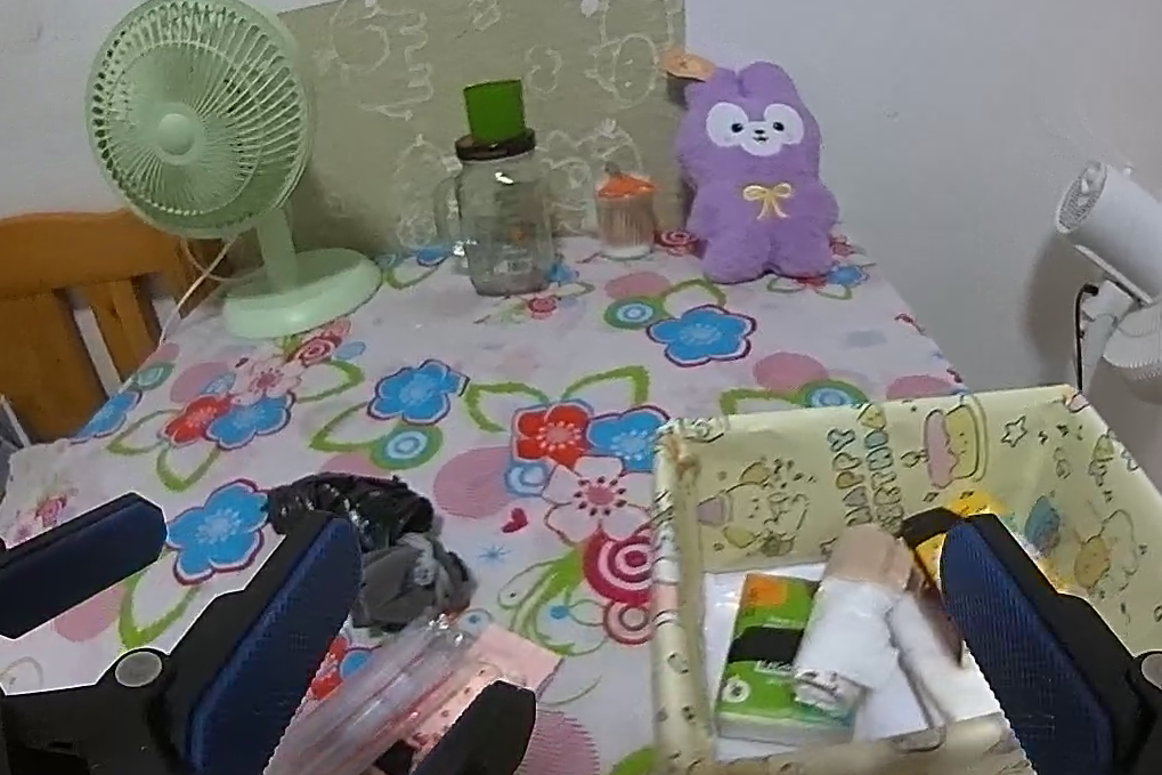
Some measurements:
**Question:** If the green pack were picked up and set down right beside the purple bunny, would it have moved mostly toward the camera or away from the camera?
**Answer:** away from the camera

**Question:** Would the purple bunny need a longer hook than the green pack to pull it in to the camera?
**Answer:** yes

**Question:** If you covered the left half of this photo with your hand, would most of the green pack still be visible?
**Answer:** yes

